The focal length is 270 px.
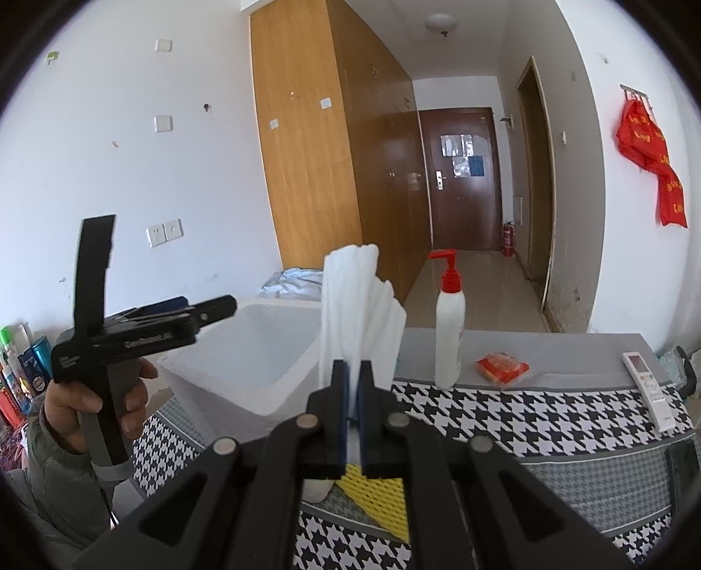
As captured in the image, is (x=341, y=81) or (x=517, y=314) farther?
(x=517, y=314)

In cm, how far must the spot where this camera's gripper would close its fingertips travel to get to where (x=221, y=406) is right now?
13.1

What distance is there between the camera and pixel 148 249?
0.885 meters

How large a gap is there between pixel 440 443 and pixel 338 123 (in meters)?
1.476

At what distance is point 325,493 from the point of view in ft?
0.754

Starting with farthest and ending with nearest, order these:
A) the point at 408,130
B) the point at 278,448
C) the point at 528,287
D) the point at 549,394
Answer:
the point at 408,130 > the point at 528,287 > the point at 549,394 > the point at 278,448

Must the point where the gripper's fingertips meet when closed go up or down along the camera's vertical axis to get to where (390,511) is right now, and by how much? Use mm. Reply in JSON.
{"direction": "down", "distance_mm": 171}

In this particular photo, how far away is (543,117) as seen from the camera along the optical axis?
1.545 metres

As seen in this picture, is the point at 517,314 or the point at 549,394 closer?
the point at 549,394

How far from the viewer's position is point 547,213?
6.450 feet

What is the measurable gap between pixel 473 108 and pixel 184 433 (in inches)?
159.46

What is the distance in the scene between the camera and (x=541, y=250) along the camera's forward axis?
7.040 feet

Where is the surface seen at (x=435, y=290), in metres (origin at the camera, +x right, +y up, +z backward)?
(0.801, 0.075, -2.467)

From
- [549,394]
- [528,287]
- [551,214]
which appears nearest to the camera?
[549,394]

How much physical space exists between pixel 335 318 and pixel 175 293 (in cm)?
119.0

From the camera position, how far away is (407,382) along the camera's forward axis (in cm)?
39.4

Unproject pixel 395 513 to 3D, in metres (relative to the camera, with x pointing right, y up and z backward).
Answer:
(0.043, -0.208, -0.196)

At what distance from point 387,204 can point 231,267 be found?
112.2cm

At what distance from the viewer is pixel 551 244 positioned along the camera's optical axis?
1551 millimetres

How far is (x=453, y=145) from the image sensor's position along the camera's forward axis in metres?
2.994

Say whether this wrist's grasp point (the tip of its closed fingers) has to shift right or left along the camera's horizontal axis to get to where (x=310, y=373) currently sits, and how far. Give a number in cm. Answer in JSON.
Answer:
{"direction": "left", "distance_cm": 3.2}

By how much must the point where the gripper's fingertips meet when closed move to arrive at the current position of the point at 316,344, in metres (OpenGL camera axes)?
(-0.032, -0.005, -0.106)

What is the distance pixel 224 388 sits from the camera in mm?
188

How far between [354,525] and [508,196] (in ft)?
12.586

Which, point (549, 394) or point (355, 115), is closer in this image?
point (549, 394)

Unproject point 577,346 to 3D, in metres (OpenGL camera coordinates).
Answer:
(0.425, -0.090, -0.365)

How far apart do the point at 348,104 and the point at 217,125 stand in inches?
28.36
